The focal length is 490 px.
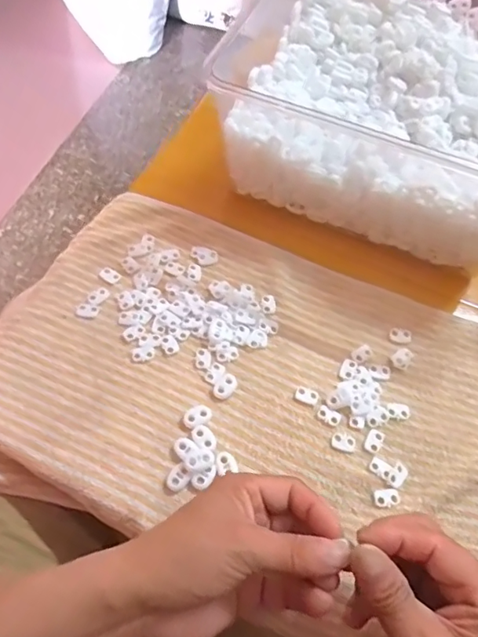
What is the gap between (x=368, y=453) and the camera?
385 mm

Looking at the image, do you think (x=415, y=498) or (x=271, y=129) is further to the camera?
(x=271, y=129)

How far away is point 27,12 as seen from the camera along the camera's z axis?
1.467 metres

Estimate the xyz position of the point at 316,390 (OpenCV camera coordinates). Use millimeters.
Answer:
(64, 60, 409)

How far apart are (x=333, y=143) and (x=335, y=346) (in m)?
0.178

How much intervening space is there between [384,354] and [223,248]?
175 millimetres

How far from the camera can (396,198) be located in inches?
16.09

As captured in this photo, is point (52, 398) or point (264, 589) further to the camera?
point (52, 398)

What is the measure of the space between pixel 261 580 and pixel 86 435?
0.168 meters

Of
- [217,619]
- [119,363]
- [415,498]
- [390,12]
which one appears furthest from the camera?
[390,12]

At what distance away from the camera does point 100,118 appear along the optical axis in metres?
1.279

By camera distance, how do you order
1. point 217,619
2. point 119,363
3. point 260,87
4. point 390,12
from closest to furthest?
point 217,619 < point 119,363 < point 260,87 < point 390,12

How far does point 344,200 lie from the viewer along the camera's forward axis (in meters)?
0.436

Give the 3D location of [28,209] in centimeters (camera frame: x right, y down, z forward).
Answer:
(-48.2, -24.9, 112.5)

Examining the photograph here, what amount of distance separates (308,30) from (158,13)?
1.096 meters

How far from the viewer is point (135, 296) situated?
1.424 ft

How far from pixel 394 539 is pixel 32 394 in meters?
0.286

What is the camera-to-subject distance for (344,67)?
0.492 metres

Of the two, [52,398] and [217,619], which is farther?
[52,398]

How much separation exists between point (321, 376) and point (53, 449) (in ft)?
0.724

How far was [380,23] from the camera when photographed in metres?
0.508

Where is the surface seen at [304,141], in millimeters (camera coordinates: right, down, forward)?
(57, -153, 430)

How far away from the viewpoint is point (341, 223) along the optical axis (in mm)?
459
